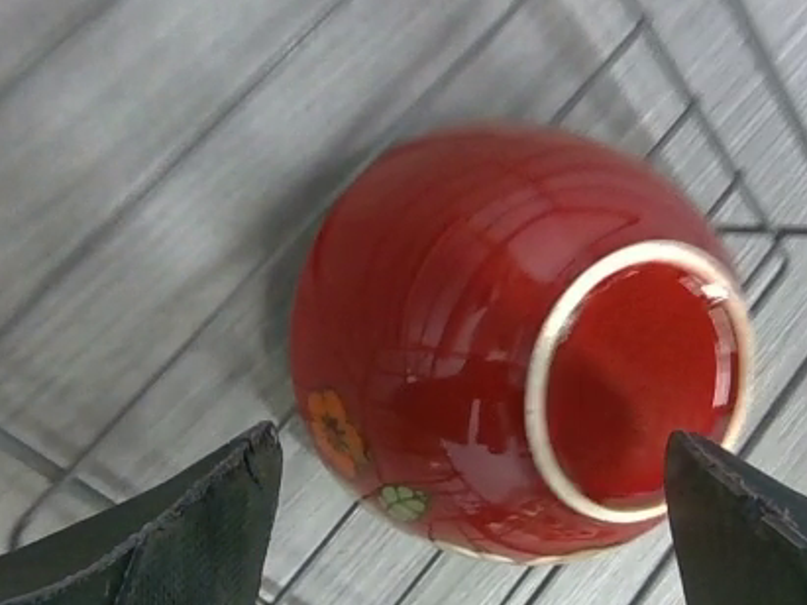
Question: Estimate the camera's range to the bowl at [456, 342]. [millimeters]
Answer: It's 148 mm away.

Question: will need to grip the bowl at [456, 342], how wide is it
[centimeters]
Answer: 10 cm or so.

